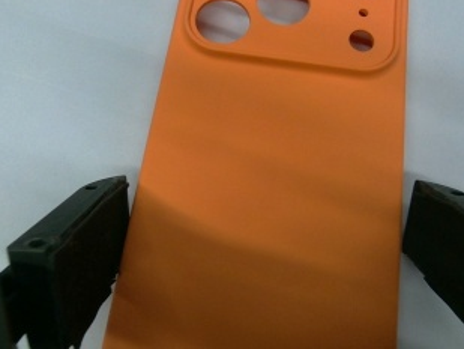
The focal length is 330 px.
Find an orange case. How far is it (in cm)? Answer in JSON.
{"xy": [259, 264], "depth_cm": 7.7}
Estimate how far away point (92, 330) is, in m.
0.08
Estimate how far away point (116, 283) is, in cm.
7.8
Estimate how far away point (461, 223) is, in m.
0.07
